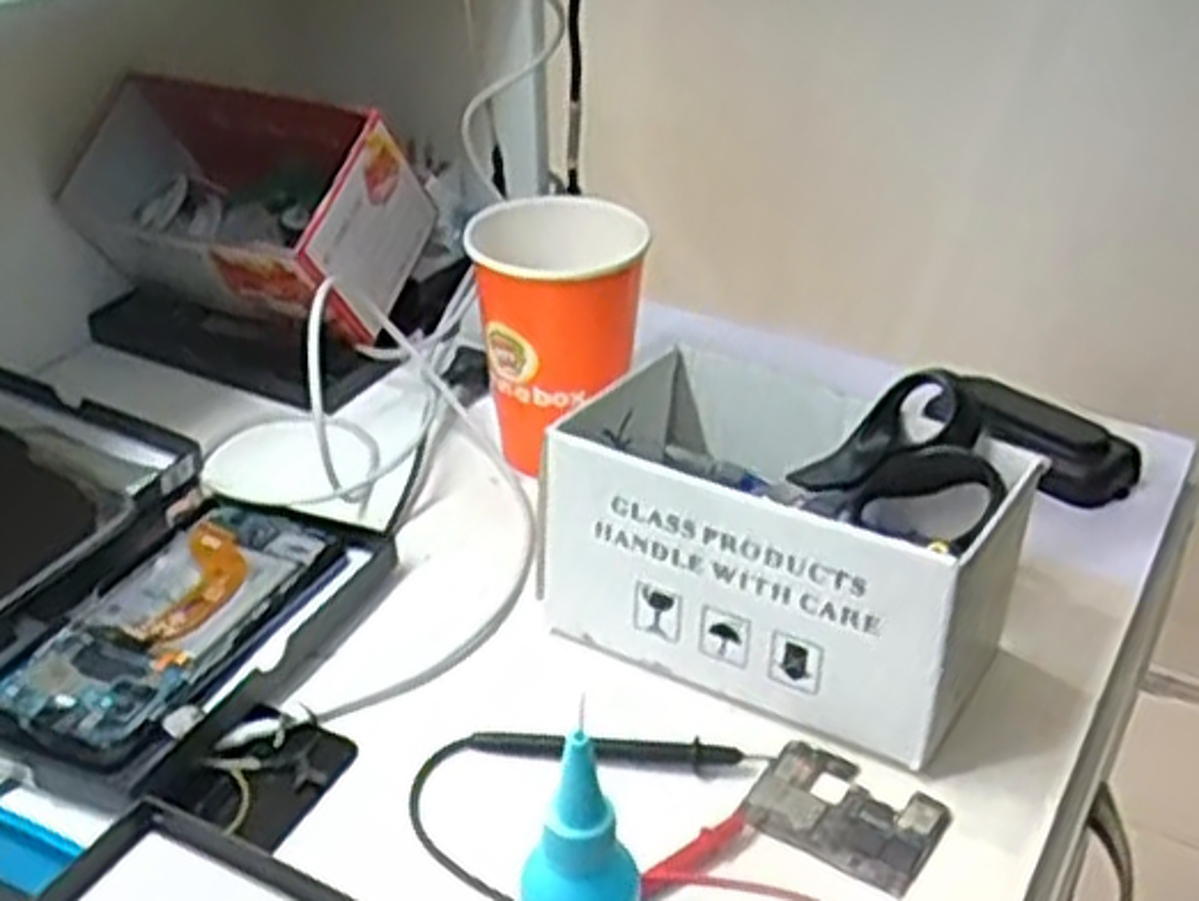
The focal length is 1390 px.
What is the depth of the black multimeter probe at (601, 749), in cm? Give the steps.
Edge pixels: (465, 744), (768, 758)
Physical size ≈ 11.8 cm
Apparent size = √((768 - 465)² + (758 - 744)²) = 303 px
Depth = focal length × physical size / apparent size = 1390 × 11.8 / 303 = 54.1 cm
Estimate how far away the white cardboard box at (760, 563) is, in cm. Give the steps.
Edge pixels: (543, 468), (1006, 624)
Physical size ≈ 20.4 cm
Apparent size = √((1006 - 543)² + (624 - 468)²) = 489 px
Depth = focal length × physical size / apparent size = 1390 × 20.4 / 489 = 58.0 cm
